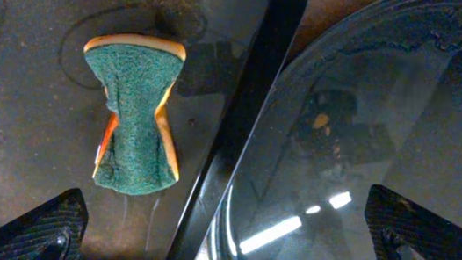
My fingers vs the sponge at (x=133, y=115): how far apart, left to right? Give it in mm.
left 53 millimeters
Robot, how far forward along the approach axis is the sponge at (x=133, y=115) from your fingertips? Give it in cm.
7.1 centimeters
